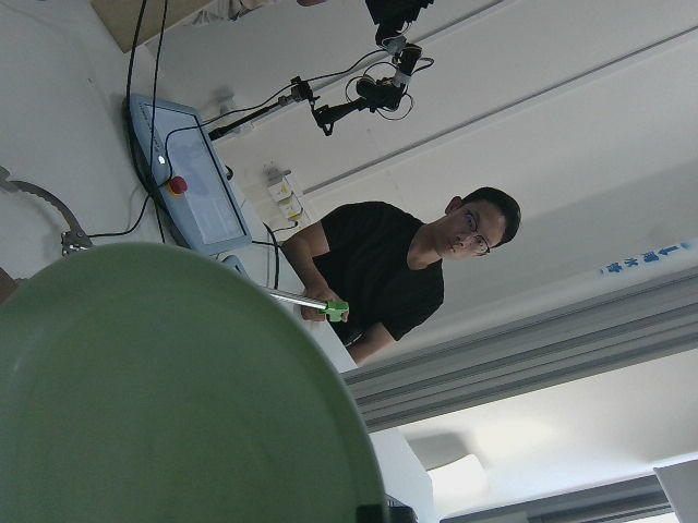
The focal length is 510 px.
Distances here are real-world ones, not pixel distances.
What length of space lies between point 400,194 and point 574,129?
32.38 inches

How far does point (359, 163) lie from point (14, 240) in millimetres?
1946

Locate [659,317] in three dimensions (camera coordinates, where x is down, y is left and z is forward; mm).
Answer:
(42, -243, 397)

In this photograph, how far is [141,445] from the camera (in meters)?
0.195

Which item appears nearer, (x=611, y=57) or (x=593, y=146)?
(x=611, y=57)

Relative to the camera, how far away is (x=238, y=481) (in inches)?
7.54

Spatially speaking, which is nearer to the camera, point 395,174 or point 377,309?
point 377,309

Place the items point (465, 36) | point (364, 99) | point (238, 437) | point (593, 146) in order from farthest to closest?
point (593, 146)
point (465, 36)
point (364, 99)
point (238, 437)

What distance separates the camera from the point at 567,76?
2.145 meters

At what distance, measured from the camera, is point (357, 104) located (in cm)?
108.7

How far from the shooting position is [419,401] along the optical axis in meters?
0.457

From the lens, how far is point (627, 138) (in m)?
2.258

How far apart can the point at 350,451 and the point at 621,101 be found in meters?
2.442

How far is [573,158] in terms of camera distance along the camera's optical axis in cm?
231.9

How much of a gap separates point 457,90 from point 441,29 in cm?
26.0

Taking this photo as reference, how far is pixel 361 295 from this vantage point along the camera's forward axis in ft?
5.184

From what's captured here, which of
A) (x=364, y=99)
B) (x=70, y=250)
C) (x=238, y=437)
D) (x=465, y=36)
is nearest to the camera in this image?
(x=238, y=437)

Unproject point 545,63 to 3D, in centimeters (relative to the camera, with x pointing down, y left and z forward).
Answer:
(-84.3, -82.2, 212.4)

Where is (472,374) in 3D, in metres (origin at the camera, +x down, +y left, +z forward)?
(0.095, -0.106, 0.437)

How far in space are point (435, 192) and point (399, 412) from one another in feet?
6.820

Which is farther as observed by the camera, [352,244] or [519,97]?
[519,97]

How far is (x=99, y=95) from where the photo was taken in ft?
2.620

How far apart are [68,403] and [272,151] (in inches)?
90.65
